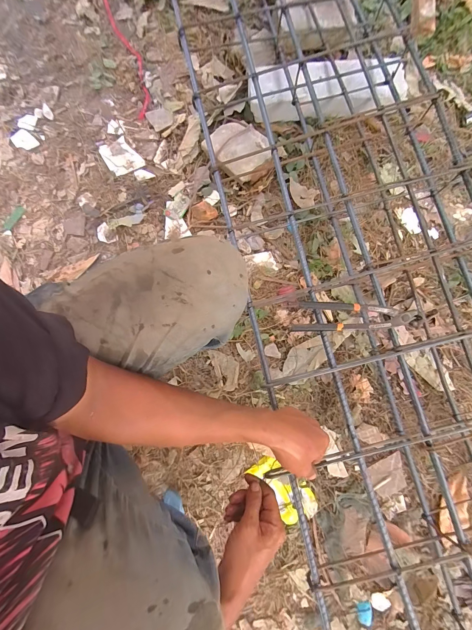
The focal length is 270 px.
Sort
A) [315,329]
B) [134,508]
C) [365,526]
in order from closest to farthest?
1. [134,508]
2. [315,329]
3. [365,526]

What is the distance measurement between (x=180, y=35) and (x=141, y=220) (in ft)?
1.283

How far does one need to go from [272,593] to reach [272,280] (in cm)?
65.9

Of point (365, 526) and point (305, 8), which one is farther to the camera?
point (305, 8)

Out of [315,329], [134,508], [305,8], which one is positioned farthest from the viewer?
[305,8]

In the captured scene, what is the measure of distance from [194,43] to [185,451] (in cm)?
109.7

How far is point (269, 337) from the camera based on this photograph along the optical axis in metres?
0.639

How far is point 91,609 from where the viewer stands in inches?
8.87

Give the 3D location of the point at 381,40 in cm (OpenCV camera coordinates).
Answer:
(41.5, -78.1, 76.7)

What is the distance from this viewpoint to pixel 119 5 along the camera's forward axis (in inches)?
29.73

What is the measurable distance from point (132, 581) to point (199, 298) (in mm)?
257

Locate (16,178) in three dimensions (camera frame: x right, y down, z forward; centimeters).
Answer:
(-55.9, -34.7, 68.6)

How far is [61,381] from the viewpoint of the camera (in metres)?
0.238

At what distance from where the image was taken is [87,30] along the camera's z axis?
75.6 cm

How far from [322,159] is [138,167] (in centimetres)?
47.9

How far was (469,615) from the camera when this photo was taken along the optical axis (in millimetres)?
529

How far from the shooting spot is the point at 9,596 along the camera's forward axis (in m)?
0.211

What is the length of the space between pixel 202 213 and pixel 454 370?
703 millimetres

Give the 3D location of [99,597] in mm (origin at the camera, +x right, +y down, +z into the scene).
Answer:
(-117, 241, 230)

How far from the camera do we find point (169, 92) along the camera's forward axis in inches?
29.13

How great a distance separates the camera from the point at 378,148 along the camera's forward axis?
704 mm

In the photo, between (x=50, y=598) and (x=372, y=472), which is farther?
(x=372, y=472)

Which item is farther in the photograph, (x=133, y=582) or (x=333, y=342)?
(x=333, y=342)
